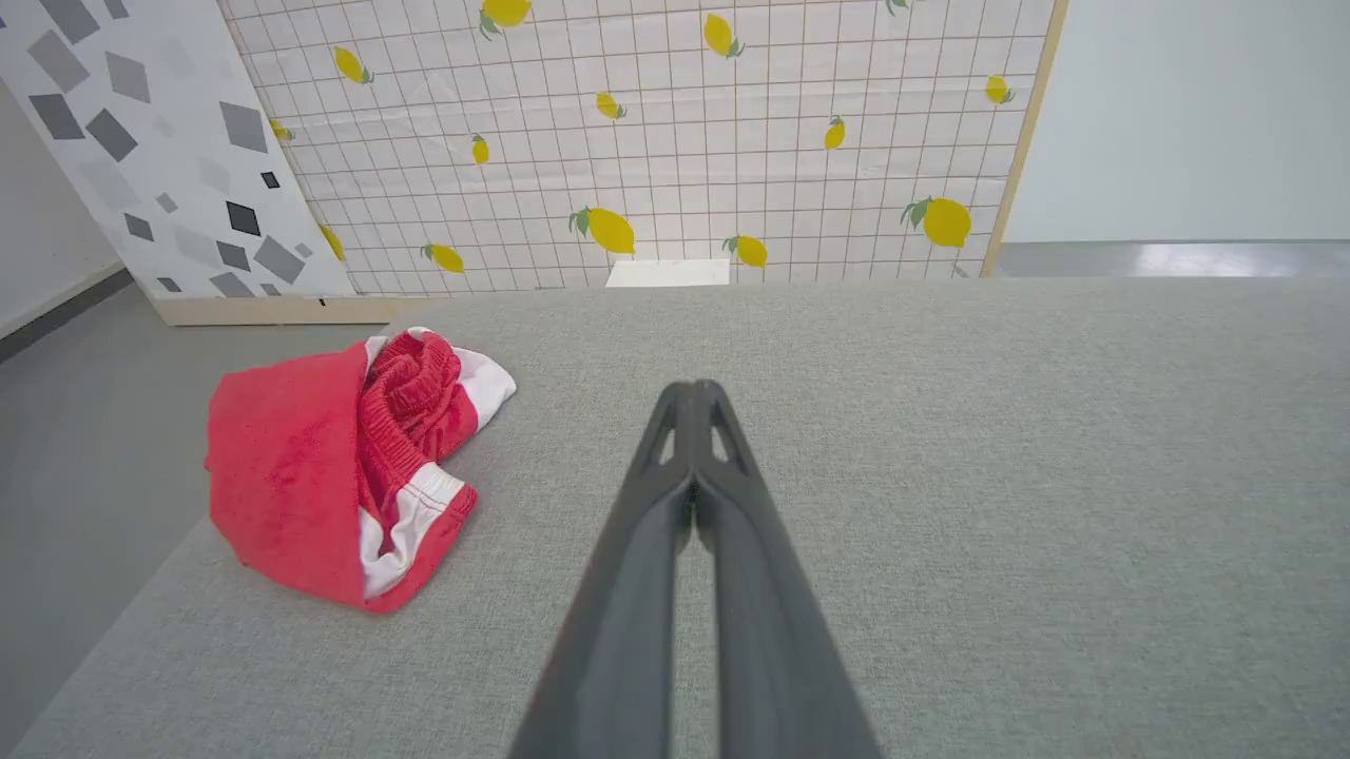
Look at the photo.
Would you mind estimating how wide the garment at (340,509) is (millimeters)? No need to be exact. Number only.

136

